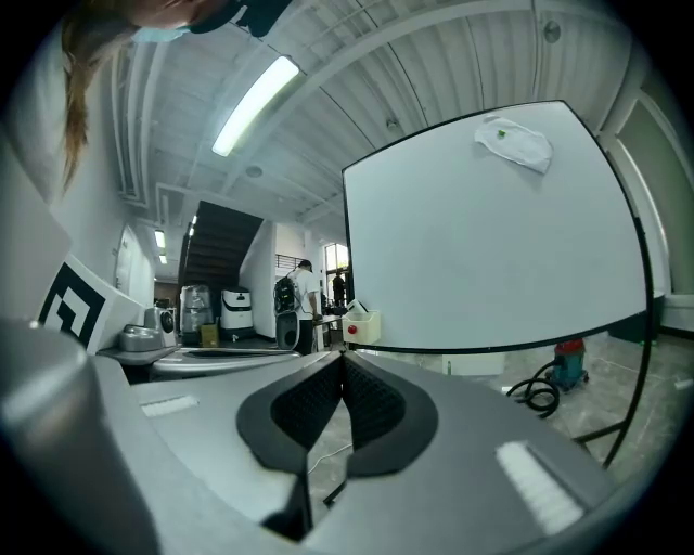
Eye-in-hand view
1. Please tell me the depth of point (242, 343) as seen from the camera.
7.4 ft.
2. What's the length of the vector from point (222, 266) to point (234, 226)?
3.4 ft.
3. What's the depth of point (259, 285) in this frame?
9.4 ft.
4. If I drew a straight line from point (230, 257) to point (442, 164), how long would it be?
12.9 ft.
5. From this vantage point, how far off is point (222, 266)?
10.3 ft.
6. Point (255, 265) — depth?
10.0 ft.
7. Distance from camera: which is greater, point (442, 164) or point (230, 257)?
Point (230, 257).
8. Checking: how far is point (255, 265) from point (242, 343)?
5.0 ft.
